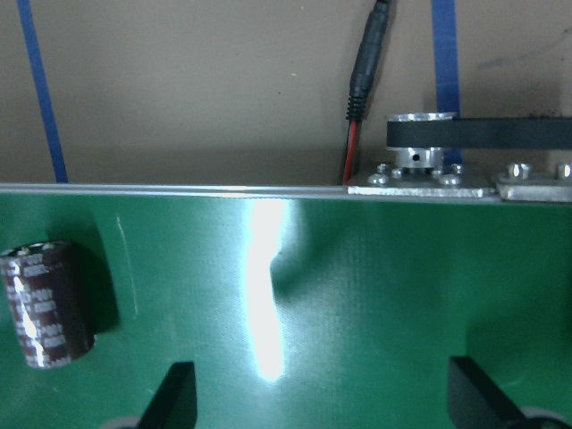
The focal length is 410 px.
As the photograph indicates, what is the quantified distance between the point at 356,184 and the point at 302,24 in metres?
0.104

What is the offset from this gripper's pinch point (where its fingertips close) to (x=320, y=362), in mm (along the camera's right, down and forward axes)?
(1, 2, 10)

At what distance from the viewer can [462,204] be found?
0.138 meters

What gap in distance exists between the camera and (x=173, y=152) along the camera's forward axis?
0.249m

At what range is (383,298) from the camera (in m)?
0.156

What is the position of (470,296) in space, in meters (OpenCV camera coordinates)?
(0.063, 0.030, 0.146)

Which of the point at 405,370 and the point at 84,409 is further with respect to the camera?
the point at 84,409

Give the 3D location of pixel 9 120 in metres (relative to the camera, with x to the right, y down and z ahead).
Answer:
(-0.193, -0.063, 0.282)

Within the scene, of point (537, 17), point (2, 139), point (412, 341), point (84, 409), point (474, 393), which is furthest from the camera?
point (2, 139)

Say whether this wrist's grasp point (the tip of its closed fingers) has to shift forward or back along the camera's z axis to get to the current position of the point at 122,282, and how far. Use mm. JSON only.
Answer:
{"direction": "forward", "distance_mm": 33}

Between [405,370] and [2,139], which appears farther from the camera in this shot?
[2,139]

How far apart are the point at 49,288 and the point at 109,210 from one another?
1.68 inches

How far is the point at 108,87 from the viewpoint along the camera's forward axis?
0.828 ft

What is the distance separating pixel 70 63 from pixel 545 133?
26.2 centimetres

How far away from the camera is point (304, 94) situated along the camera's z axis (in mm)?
218

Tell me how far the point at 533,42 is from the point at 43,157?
295 millimetres

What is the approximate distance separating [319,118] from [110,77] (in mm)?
133

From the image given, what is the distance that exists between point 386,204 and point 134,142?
175mm

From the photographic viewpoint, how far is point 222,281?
0.176 meters

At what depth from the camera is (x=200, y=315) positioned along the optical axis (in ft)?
0.601

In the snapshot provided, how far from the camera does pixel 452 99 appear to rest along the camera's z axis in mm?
197

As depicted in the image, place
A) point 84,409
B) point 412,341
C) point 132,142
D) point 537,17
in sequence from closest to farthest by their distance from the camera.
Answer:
point 412,341
point 537,17
point 84,409
point 132,142

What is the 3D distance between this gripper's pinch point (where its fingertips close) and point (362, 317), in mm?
25

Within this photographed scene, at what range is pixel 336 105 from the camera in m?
0.214

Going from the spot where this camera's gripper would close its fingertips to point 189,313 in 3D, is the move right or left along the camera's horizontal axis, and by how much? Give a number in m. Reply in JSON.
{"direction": "left", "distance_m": 0.057}

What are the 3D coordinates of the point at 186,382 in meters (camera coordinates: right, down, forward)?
(-0.034, 0.055, 0.132)

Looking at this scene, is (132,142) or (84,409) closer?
(84,409)
